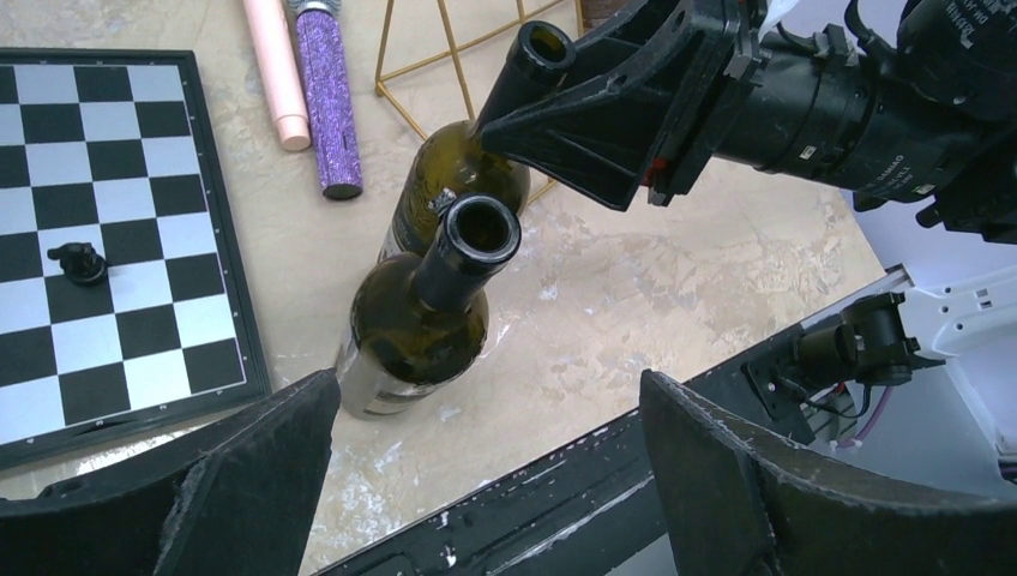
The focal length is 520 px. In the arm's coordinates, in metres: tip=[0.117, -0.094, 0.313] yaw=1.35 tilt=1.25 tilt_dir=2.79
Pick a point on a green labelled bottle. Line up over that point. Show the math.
Green labelled bottle: at (414, 339)
Spot straight below the gripper: (365, 454)
Offset right in the picture ~ -0.003 m
Offset up in the picture ~ 0.040 m
Picture right, in the arm's axes = (cos(yaw), sin(yaw)) = (cos(1.35), sin(1.35)) = (0.219, 0.976)
Picture up, in the arm's axes = (-sin(yaw), cos(yaw)) = (-0.976, 0.219)
Move = offset right * picture right + offset up * picture up = -0.003 * (0.219, 0.976) + 0.040 * (-0.976, 0.219) = (-0.040, 0.006) m
New position = tip + move = (0.117, -0.094) + (-0.040, 0.006) = (0.077, -0.088) m
Distance to move = sqrt((-0.040)**2 + 0.006**2) = 0.040 m
Lined up already (within 0.02 m)? 0.040 >= 0.02, so no
